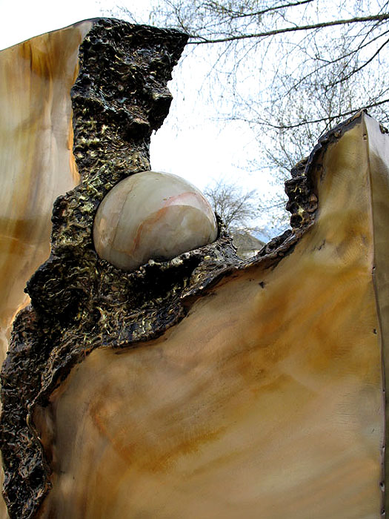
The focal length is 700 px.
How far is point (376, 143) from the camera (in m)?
0.929
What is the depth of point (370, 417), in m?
0.912
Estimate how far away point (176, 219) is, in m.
1.132
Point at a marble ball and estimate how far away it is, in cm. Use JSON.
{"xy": [151, 220], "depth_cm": 112.5}
